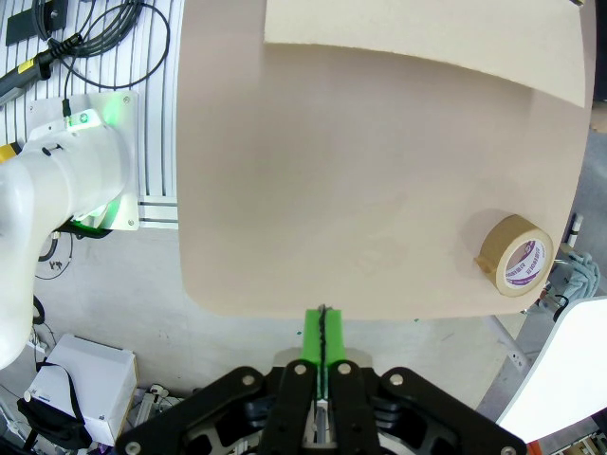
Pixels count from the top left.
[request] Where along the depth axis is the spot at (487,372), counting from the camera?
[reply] 186.1 centimeters
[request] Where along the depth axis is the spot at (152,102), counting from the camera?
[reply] 47.3 centimeters
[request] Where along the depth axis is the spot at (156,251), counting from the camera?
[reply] 139.6 centimeters
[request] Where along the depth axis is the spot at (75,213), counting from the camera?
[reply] 39.5 centimeters
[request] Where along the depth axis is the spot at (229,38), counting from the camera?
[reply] 32.4 centimeters
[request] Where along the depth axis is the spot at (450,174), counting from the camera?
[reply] 40.3 centimeters
